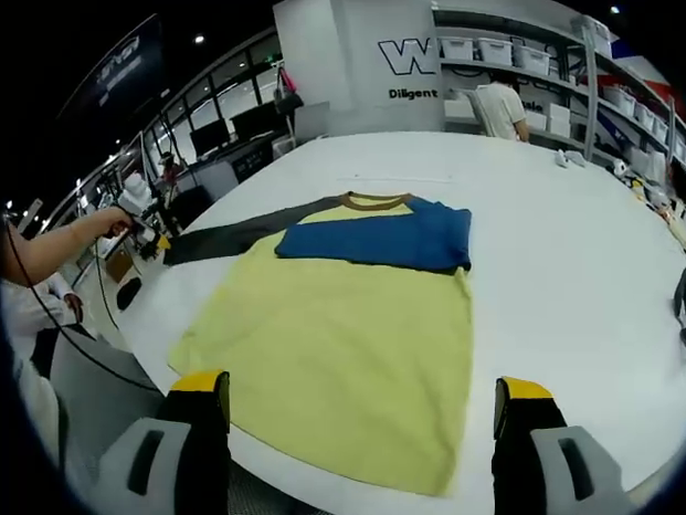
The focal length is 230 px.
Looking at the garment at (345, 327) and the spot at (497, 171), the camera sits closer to the garment at (345, 327).
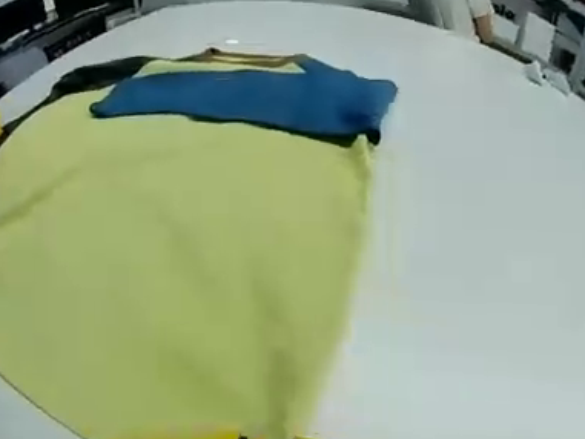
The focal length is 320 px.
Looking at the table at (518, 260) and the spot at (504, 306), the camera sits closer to the spot at (504, 306).
